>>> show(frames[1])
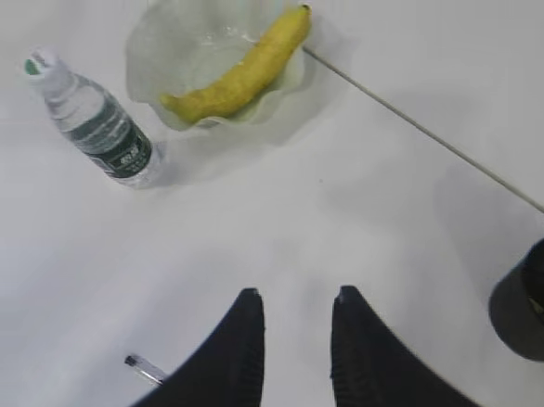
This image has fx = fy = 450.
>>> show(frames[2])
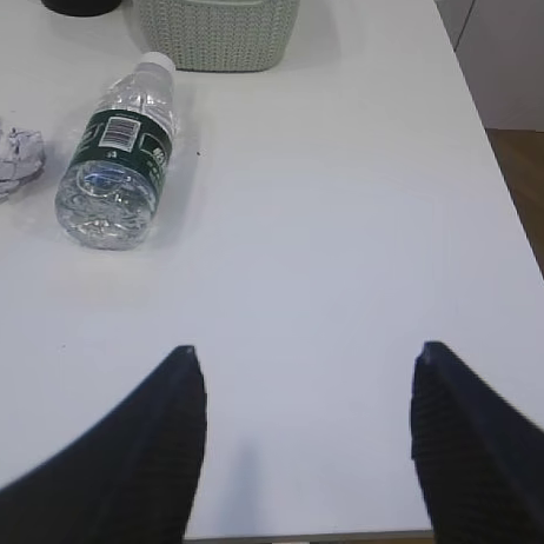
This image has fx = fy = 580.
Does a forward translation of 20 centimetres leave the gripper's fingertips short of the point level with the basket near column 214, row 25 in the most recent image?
Yes
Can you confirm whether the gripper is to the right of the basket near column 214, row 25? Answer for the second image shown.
Yes
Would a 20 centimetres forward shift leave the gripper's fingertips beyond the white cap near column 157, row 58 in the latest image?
No
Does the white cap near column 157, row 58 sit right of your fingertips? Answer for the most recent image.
No
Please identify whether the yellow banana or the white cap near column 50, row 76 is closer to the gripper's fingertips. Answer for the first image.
The white cap
